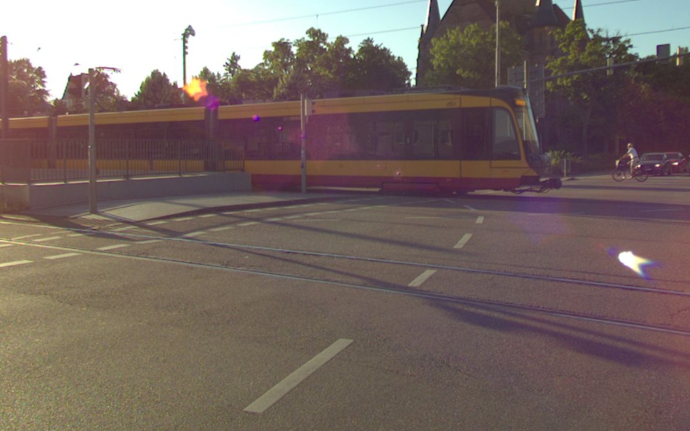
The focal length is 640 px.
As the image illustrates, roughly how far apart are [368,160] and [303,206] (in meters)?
4.71

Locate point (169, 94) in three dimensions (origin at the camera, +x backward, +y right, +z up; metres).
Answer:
(-50.97, -14.16, 9.54)

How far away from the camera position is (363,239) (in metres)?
10.4

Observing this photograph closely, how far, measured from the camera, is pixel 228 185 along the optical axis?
21996 mm

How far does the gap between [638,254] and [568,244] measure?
116 centimetres

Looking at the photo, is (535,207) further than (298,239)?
Yes

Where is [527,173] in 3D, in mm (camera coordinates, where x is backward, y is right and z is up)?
(-18532, 5328, 1221)

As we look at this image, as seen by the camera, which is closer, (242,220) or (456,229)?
(456,229)

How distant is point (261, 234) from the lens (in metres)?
11.2

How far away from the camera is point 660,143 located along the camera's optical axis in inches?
3026

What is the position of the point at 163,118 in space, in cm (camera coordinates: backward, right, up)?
(-2682, -770, 402)

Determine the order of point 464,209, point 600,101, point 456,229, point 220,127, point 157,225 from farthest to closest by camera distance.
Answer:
point 600,101 → point 220,127 → point 464,209 → point 157,225 → point 456,229

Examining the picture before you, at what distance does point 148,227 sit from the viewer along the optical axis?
12744 millimetres

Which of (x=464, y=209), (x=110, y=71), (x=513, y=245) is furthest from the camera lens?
(x=110, y=71)

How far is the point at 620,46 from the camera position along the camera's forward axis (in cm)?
4991

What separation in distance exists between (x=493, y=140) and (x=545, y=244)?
9.76 metres

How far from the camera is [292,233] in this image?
11.3 meters

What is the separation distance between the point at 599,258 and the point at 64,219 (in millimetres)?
11407

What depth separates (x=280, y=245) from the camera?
10077mm

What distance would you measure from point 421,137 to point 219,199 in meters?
6.56

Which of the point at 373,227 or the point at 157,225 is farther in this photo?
the point at 157,225

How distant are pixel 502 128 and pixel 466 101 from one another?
1.38 m

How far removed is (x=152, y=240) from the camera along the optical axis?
11.1 meters
